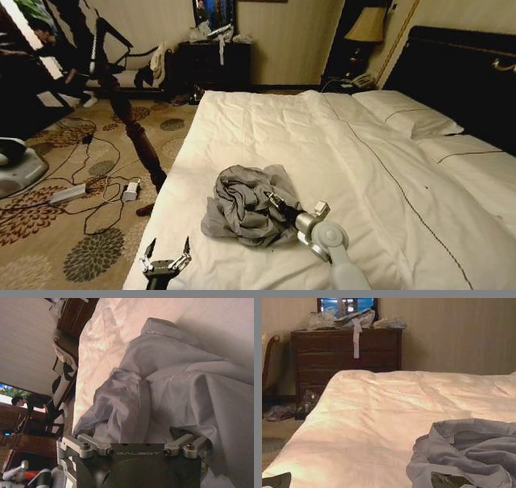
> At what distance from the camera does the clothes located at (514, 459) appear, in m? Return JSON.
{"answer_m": 0.42}
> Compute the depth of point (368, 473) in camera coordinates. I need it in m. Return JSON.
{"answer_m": 0.56}
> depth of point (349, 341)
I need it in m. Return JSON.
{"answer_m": 3.26}
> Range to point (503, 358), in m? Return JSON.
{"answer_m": 3.96}
